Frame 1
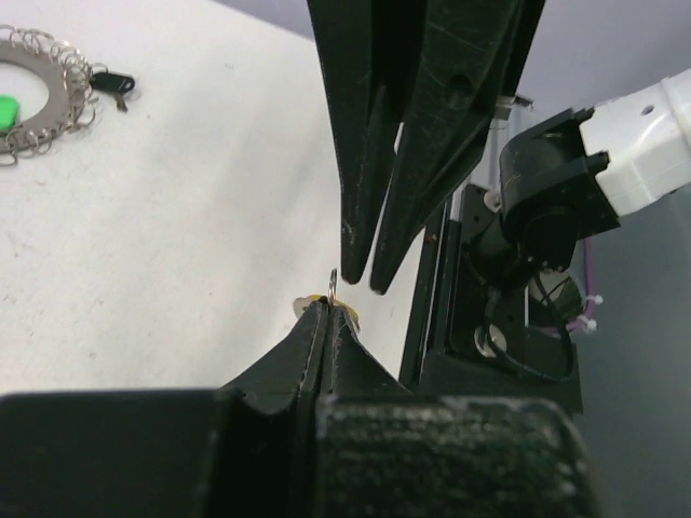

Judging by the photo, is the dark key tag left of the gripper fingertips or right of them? Left
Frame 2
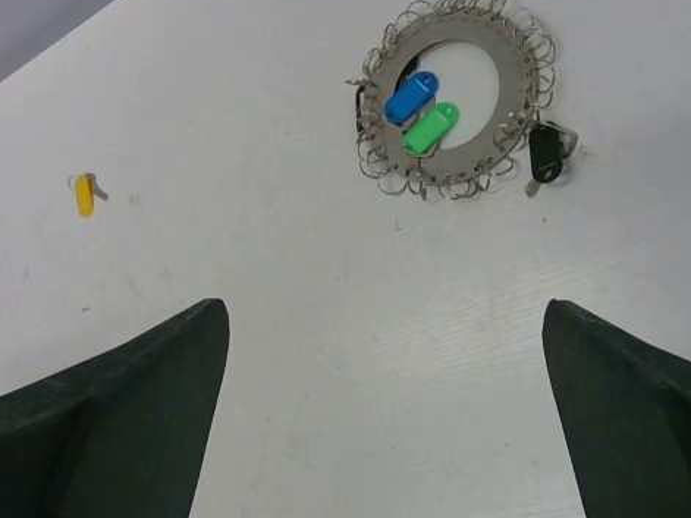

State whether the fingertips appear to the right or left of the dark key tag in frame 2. Left
